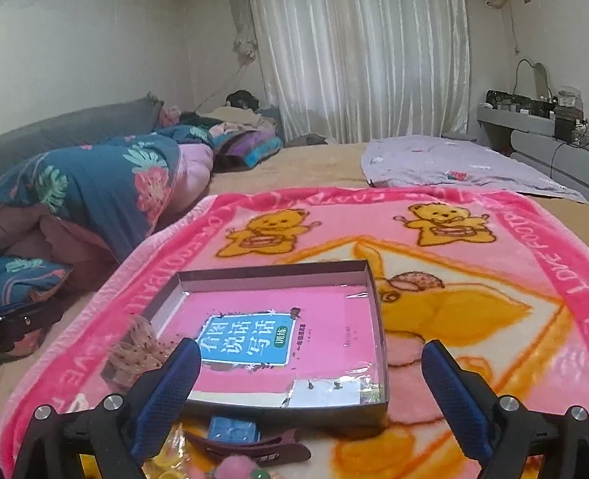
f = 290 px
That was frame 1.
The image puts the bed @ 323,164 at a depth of 1179 mm.
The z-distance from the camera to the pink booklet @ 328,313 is 349 mm.
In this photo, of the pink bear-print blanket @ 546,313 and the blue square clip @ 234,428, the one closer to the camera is the blue square clip.
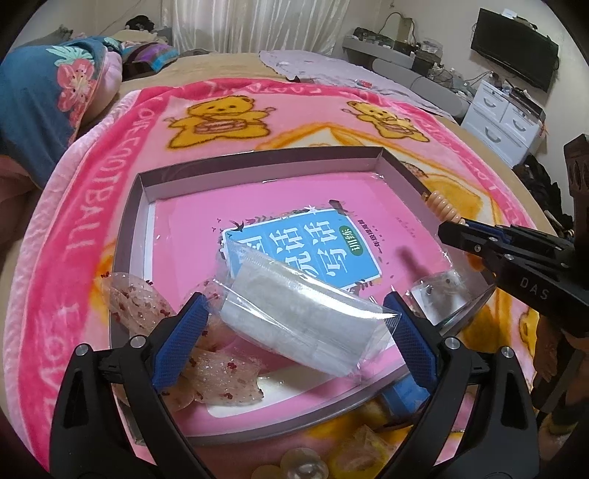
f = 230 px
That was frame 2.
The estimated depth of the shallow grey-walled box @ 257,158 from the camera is 229 mm.
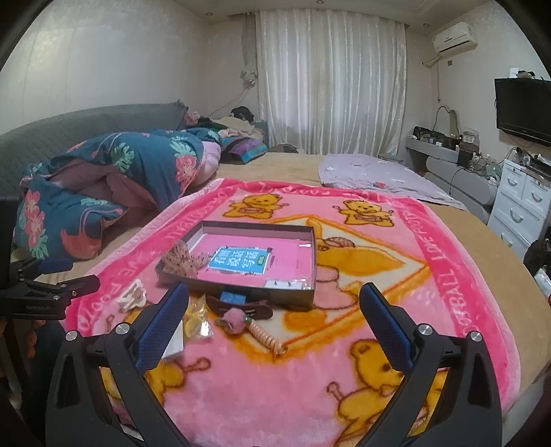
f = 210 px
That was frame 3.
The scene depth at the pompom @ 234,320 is 272 mm.
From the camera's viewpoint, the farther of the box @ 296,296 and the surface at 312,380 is the box @ 296,296.
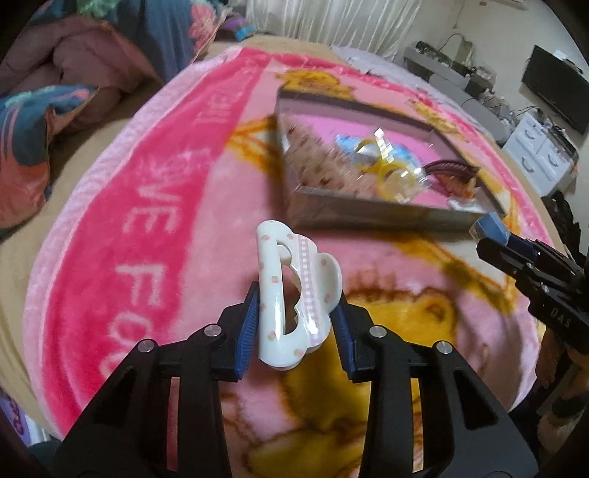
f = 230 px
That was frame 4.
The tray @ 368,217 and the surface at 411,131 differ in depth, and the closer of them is the tray @ 368,217.
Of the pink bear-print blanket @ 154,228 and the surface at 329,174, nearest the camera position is the pink bear-print blanket @ 154,228.
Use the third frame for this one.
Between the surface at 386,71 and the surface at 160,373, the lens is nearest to the surface at 160,373.
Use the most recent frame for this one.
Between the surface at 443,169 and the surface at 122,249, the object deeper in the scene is the surface at 443,169.
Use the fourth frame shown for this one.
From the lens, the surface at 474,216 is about 189 mm away.
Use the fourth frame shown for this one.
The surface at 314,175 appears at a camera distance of 161 mm.
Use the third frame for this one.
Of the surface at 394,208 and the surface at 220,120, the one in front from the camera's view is the surface at 394,208.
